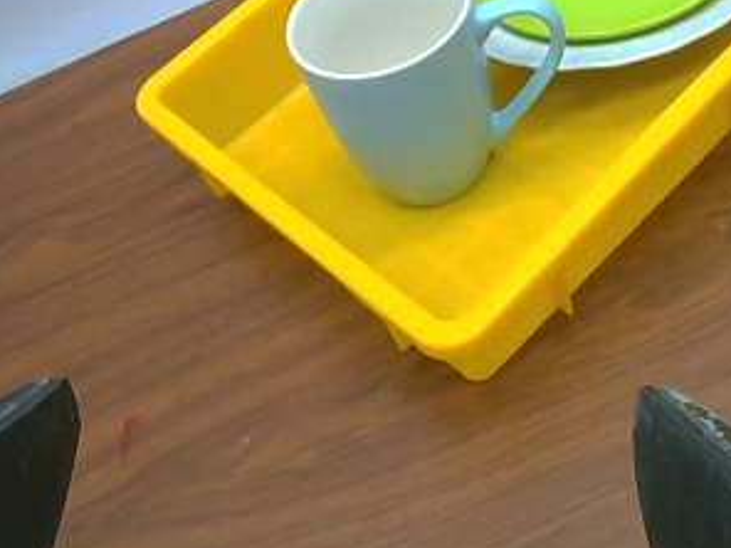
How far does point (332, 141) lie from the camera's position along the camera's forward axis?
1.714ft

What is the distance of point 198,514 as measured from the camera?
42.5 centimetres

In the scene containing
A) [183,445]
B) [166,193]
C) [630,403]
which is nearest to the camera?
[630,403]

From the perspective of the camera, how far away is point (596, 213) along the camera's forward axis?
37.6 centimetres

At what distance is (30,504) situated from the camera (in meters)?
0.134

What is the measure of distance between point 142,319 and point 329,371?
0.113 metres

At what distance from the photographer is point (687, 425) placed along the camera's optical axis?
0.123 metres

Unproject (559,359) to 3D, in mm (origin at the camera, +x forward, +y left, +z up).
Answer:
(414, -84, -37)

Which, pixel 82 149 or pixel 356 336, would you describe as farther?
pixel 82 149

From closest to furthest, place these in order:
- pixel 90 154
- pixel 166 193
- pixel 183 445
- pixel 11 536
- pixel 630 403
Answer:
pixel 11 536, pixel 630 403, pixel 183 445, pixel 166 193, pixel 90 154

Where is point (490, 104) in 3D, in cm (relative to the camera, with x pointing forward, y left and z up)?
(44.7, -5.8, 7.9)

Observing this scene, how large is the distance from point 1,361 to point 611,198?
1.068 ft

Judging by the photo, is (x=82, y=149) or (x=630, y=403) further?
(x=82, y=149)

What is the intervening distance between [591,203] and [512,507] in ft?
0.410

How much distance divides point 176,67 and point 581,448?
0.927 ft

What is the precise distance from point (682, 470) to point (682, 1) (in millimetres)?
382

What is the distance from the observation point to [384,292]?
0.386m

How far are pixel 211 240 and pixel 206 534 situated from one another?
0.529 feet

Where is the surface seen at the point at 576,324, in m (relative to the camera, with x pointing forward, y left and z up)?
(0.420, -0.093, -0.022)

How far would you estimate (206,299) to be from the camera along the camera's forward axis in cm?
49.2

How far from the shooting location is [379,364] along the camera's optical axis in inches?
17.32

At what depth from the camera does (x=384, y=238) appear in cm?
47.6

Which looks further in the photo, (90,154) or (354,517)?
(90,154)
